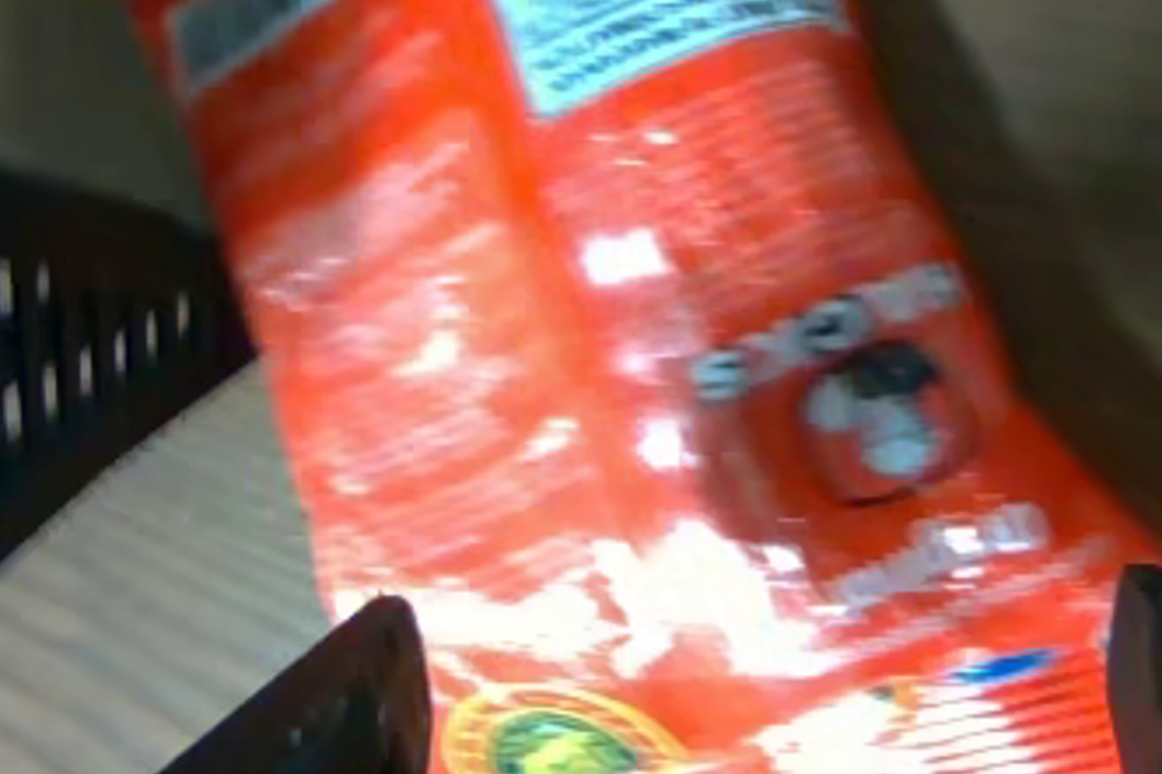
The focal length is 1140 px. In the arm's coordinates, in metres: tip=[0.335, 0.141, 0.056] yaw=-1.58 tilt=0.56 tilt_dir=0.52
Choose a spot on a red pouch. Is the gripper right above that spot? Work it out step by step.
Red pouch: pixel (666, 439)
Going straight down, the gripper lands at: (840, 582)
Gap right in the image ≈ -0.020 m
Gap up in the image ≈ 0.017 m
Image right, in the arm's axes = (cos(yaw), sin(yaw)) = (cos(-1.58), sin(-1.58)) = (-0.009, -1.000)
Image up, in the arm's axes = (-sin(yaw), cos(yaw)) = (1.000, -0.009)
Move = gap right * image right + gap up * image up = -0.020 * (-0.009, -1.000) + 0.017 * (1.000, -0.009) = (0.017, 0.020) m
Goal = tip + move = (0.335, 0.141) + (0.017, 0.020) = (0.352, 0.161) m
Distance to move = sqrt(0.017^2 + 0.020^2) = 0.026 m
Lined up (within 0.02 m)? 0.026 >= 0.02, so no
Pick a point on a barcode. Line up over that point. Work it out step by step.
Barcode: pixel (246, 12)
Going straight down, the gripper lands at: (840, 582)
Gap right in the image ≈ -0.084 m
Gap up in the image ≈ 0.073 m
Image right, in the arm's axes = (cos(yaw), sin(yaw)) = (cos(-1.58), sin(-1.58)) = (-0.009, -1.000)
Image up, in the arm's axes = (-sin(yaw), cos(yaw)) = (1.000, -0.009)
Move = gap right * image right + gap up * image up = -0.084 * (-0.009, -1.000) + 0.073 * (1.000, -0.009) = (0.074, 0.083) m
Goal = tip + move = (0.335, 0.141) + (0.074, 0.083) = (0.409, 0.224) m
Distance to move = sqrt(0.074^2 + 0.083^2) = 0.111 m
Lined up before the move (within 0.02 m)? 0.111 >= 0.02, so no
